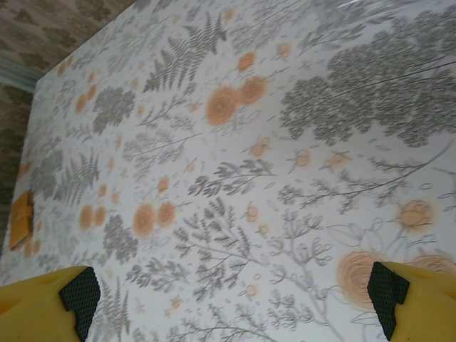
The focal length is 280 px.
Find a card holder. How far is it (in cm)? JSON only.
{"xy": [21, 217], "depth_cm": 56.8}
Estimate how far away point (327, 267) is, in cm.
21.3
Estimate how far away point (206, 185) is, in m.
0.303
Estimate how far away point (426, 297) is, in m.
0.068
